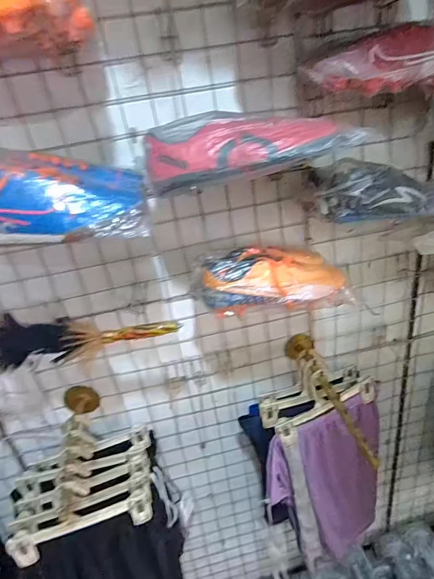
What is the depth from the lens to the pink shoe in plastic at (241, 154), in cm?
48.0
